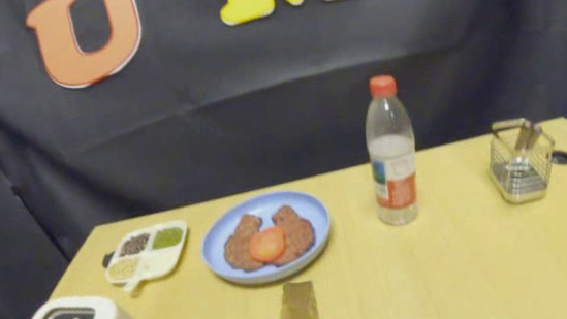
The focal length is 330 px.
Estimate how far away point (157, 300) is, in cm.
45.3
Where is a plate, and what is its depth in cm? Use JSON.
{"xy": [270, 202], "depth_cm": 60.2}
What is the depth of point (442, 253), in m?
0.42
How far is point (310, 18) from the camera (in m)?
0.65
